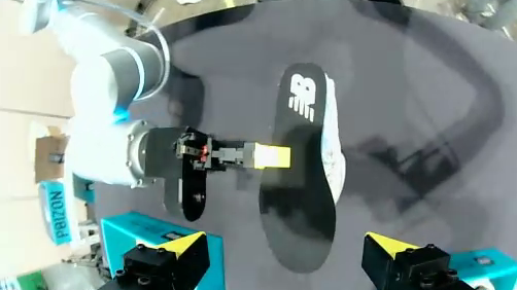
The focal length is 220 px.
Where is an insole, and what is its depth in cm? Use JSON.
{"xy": [296, 205], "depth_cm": 24.2}
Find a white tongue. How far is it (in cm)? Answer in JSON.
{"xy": [331, 144], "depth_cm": 36.0}
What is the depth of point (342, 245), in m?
0.45
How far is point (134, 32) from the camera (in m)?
1.57
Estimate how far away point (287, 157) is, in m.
0.24
